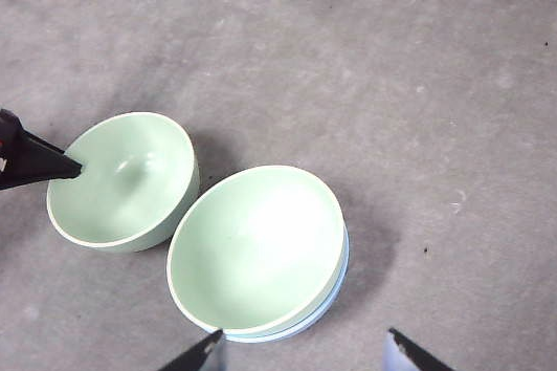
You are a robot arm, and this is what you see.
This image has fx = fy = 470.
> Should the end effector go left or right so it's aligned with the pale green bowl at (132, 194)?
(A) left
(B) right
A
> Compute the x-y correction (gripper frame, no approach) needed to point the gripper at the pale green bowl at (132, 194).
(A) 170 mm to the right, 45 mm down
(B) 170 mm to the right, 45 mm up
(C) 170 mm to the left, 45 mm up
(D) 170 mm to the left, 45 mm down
D
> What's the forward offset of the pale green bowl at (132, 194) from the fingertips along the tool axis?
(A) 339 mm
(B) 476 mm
A
